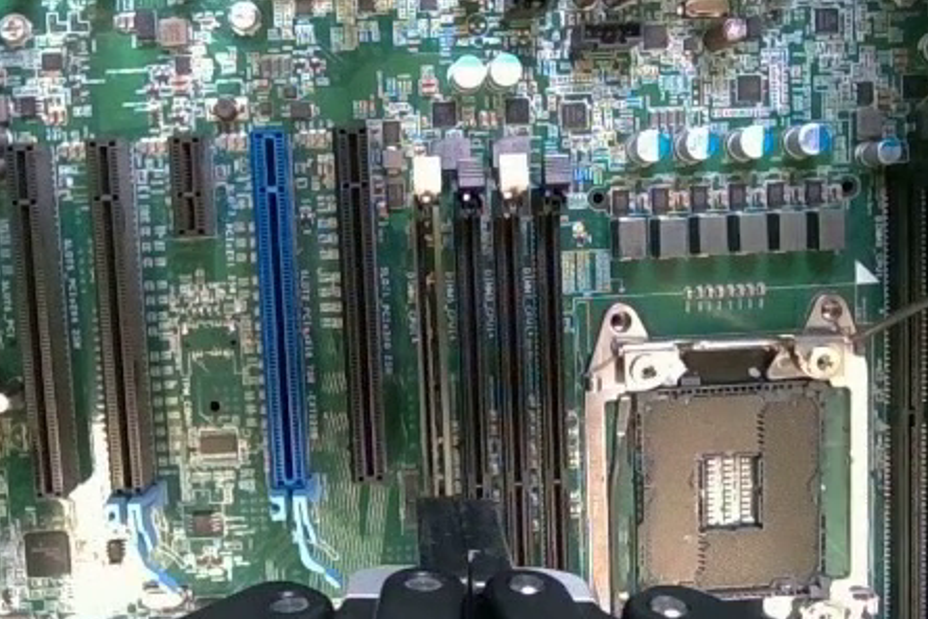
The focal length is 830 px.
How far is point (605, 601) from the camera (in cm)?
21.9
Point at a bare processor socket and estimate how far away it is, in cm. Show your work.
Position in the image: (732, 482)
Endpoints: (585, 454), (867, 450)
Apparent size = √((867 - 585)² + (454 - 450)²) = 282 px
Actual size ≈ 7.7 cm
Depth = focal length × actual size / apparent size = 830 × 7.7 / 282 = 22.7 cm
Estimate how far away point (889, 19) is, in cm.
21.4
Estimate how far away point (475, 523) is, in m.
0.147
